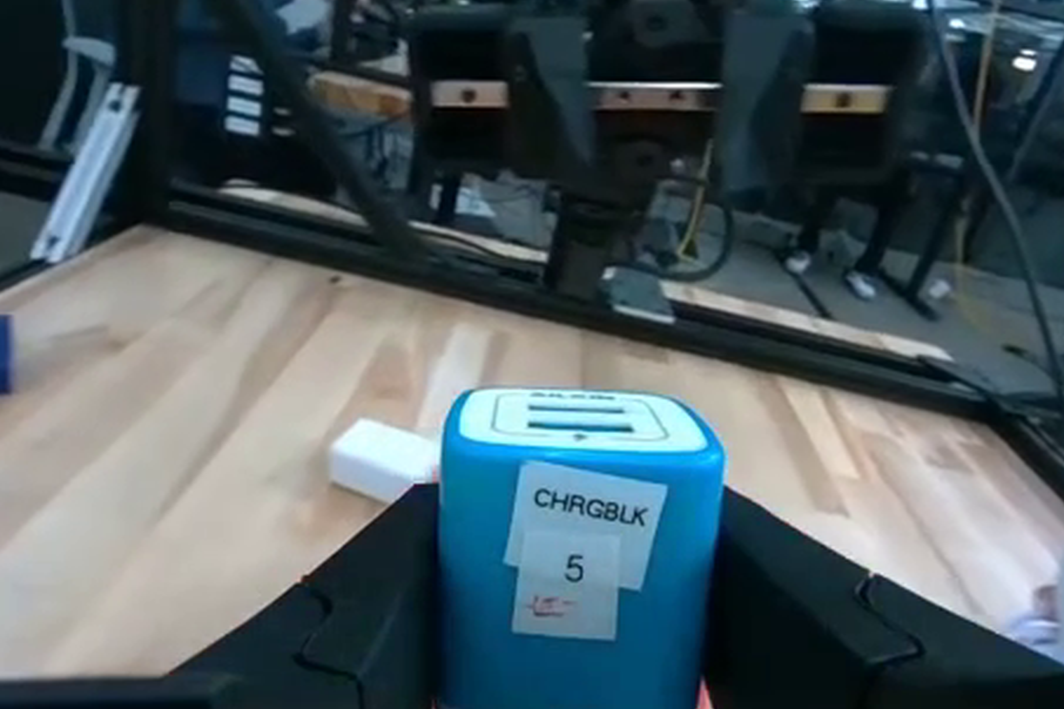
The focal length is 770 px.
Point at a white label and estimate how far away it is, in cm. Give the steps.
Position in the image: (567, 571)
Endpoints: (518, 581), (616, 588)
Size in the image = sqrt((616 - 518)**2 + (588 - 581)**2) = 98 px
Real size ~ 1.1 cm
Depth = focal length * real size / size in the image = 770 * 1.1 / 98 = 8.6 cm
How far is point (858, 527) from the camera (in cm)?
45.1
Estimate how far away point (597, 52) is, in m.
0.286
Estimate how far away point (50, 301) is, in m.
0.480
